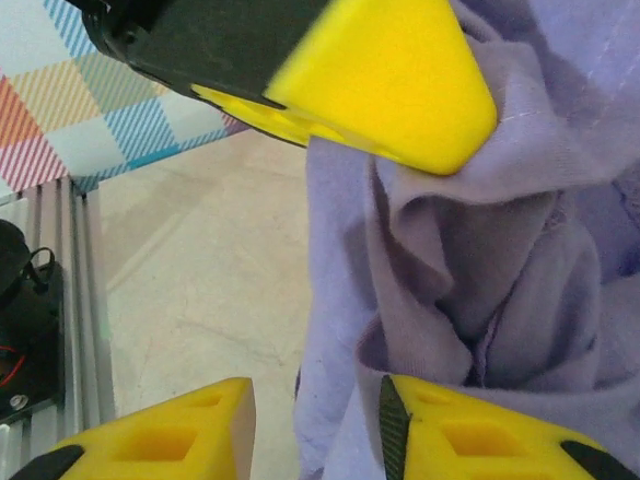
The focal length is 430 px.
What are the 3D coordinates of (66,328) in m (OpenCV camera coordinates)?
(-0.269, 0.094, 0.448)

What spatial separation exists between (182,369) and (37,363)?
14.5 centimetres

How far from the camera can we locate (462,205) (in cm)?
8.9

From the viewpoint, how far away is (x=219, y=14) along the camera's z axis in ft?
0.25

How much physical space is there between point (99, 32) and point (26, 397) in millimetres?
404

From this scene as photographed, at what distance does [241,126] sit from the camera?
2.457ft

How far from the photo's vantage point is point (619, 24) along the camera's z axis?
0.09 metres

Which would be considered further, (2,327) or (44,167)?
(44,167)

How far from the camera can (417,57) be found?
0.233 ft

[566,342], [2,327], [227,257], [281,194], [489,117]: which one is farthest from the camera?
[281,194]

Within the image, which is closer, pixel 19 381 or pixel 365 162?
pixel 365 162

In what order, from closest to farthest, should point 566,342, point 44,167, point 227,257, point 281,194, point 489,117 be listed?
1. point 489,117
2. point 566,342
3. point 227,257
4. point 281,194
5. point 44,167

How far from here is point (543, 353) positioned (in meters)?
0.10

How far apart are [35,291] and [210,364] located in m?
0.23

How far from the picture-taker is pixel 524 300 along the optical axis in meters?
0.10

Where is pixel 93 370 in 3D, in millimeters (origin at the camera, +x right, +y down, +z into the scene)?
(-218, 125, 408)

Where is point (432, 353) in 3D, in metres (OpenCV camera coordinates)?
(0.025, 0.025, 0.095)

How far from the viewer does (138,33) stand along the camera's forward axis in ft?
0.30

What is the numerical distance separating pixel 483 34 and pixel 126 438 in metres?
0.10

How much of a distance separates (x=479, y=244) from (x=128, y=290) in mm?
461

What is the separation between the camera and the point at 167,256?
0.51 metres

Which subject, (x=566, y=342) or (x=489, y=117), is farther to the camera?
(x=566, y=342)

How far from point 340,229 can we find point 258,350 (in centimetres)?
32.5
